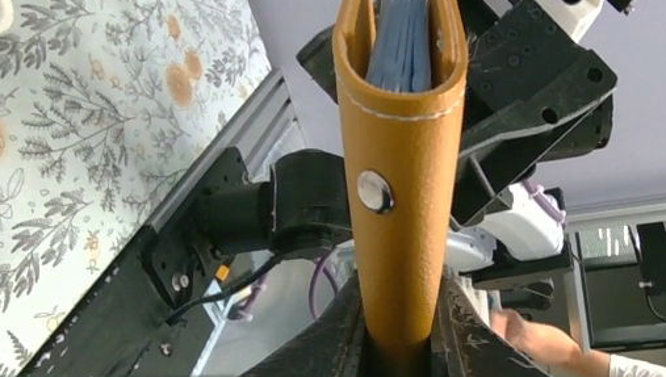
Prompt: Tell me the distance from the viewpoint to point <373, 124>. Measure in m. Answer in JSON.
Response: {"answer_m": 0.075}

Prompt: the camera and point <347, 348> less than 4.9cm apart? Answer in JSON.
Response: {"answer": false}

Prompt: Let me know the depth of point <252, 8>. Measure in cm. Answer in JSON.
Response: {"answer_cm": 76.1}

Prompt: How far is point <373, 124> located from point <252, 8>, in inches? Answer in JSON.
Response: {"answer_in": 28.7}

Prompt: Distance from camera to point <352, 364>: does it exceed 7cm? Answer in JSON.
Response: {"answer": true}

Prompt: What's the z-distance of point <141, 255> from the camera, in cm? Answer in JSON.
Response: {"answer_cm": 45.0}

